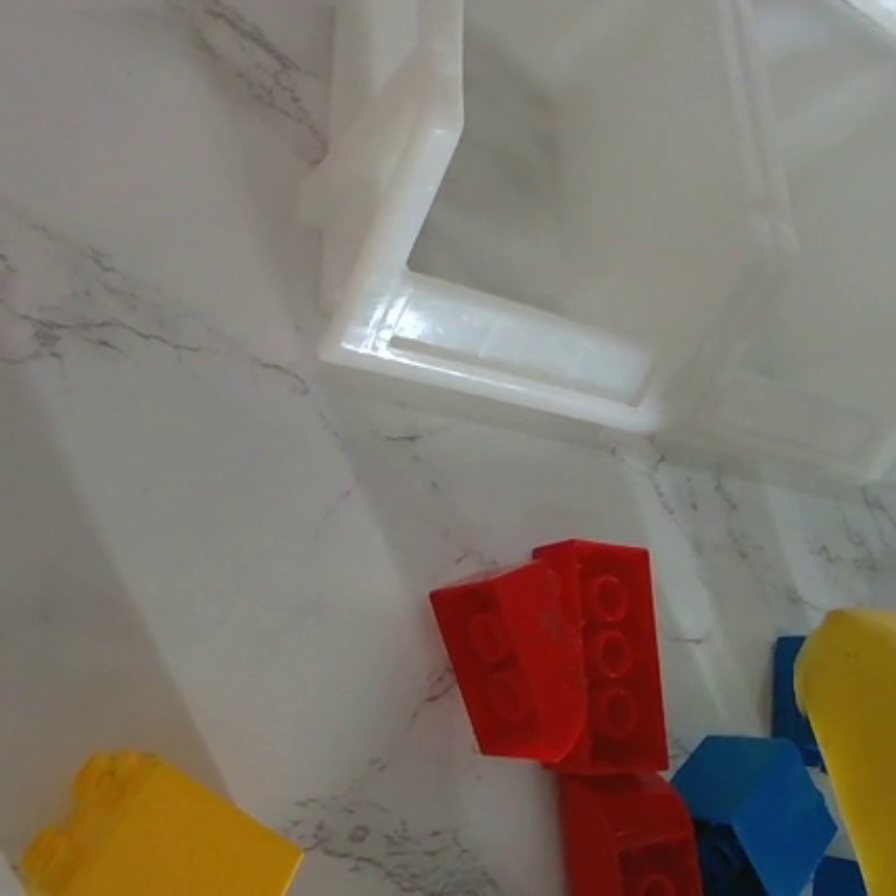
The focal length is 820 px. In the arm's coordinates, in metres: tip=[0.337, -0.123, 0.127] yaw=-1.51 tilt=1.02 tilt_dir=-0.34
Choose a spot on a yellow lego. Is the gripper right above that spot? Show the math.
Yellow lego: at (149, 832)
Going straight down, the gripper lands at: (131, 678)
Offset right in the picture ≈ -0.002 m
Offset up in the picture ≈ -0.029 m
Picture right, in the arm's axes = (cos(yaw), sin(yaw)) = (cos(-1.51), sin(-1.51)) = (0.061, -0.998)
Picture up, in the arm's axes = (-sin(yaw), cos(yaw)) = (0.998, 0.061)
Move = offset right · picture right + offset up · picture up = -0.002 · (0.061, -0.998) + (-0.029) · (0.998, 0.061) = (-0.029, 0.000) m
New position = tip + move = (0.337, -0.123) + (-0.029, 0.000) = (0.308, -0.123) m
Length of the move = √((-0.029)² + 0.000²) = 0.029 m
Lined up (within 0.02 m)? 0.029 ≥ 0.02, so no
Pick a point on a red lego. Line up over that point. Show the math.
Red lego: at (627, 823)
Going straight down, the gripper lands at: (131, 678)
Offset right in the picture ≈ 0.131 m
Offset up in the picture ≈ -0.034 m
Picture right, in the arm's axes = (cos(yaw), sin(yaw)) = (cos(-1.51), sin(-1.51)) = (0.061, -0.998)
Picture up, in the arm's axes = (-sin(yaw), cos(yaw)) = (0.998, 0.061)
Move = offset right · picture right + offset up · picture up = 0.131 · (0.061, -0.998) + (-0.034) · (0.998, 0.061) = (-0.026, -0.133) m
New position = tip + move = (0.337, -0.123) + (-0.026, -0.133) = (0.311, -0.256) m
Length of the move = √((-0.026)² + (-0.133)²) = 0.136 m
Lined up before the move (within 0.02 m)? 0.136 ≥ 0.02, so no
